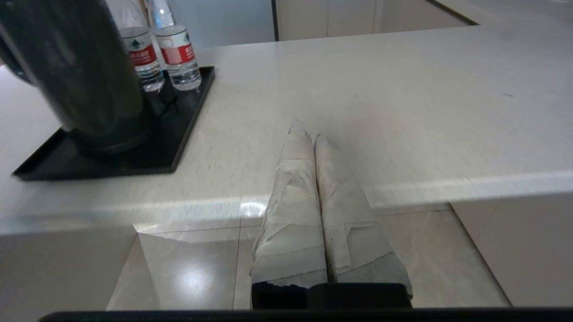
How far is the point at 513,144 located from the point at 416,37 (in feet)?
1.497

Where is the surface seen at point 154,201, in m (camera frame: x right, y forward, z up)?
(-0.182, 0.392, -0.054)

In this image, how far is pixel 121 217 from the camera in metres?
0.397

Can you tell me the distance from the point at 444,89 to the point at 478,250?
40.07 inches

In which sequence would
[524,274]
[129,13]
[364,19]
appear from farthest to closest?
[364,19]
[524,274]
[129,13]

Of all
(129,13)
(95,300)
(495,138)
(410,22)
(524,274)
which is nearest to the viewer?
(495,138)

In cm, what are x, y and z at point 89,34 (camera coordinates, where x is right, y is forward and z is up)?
(-26.2, 37.6, 16.9)

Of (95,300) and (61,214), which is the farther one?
(95,300)

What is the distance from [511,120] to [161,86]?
67.9 centimetres

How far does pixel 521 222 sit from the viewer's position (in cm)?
92.8

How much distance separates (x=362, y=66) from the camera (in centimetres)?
65.6

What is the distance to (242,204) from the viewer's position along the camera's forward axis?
39.3 cm

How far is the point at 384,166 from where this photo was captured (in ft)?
1.357

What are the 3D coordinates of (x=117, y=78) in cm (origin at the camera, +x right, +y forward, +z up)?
(-25.4, 42.6, 12.5)

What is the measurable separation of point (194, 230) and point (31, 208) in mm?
1051

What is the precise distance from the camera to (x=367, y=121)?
1.636 ft

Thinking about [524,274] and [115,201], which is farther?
[524,274]

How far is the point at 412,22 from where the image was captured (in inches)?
54.48

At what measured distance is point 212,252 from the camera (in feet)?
4.362

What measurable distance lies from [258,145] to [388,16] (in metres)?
1.676

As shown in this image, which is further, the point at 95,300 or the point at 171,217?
the point at 95,300

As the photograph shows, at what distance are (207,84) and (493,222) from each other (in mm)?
1107

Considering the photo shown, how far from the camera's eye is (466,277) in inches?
46.27
